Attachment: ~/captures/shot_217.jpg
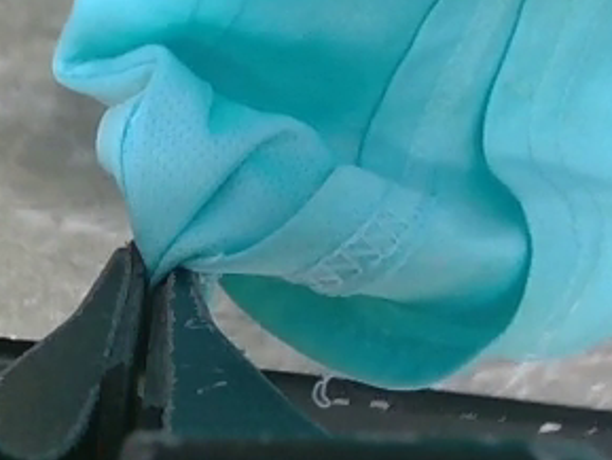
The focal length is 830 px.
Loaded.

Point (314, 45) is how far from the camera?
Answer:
about 16.0 cm
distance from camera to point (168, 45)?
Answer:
about 15.3 cm
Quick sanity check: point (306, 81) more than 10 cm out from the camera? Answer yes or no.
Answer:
yes
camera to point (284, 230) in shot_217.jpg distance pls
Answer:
about 15.4 cm
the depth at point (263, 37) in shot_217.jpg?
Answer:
about 15.7 cm
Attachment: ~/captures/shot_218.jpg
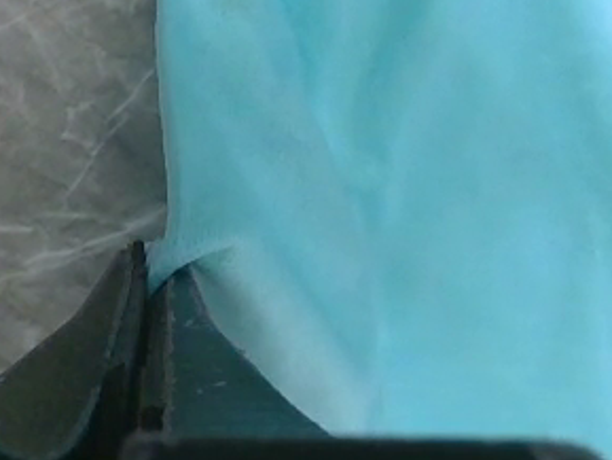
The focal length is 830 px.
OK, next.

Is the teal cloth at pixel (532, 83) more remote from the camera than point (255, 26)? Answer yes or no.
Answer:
yes
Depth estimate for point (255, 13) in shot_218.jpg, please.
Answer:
about 21.2 cm
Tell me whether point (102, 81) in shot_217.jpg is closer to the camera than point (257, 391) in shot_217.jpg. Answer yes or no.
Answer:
no
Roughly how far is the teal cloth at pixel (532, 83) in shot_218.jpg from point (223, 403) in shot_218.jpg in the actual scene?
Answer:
about 19.5 cm
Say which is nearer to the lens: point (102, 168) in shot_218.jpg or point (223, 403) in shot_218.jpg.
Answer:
point (223, 403) in shot_218.jpg
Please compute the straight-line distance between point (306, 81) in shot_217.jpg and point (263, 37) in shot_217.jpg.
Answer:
about 1.2 cm
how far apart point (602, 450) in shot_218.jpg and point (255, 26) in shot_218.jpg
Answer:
about 21.0 cm
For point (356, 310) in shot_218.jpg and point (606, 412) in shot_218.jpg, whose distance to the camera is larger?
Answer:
point (606, 412) in shot_218.jpg
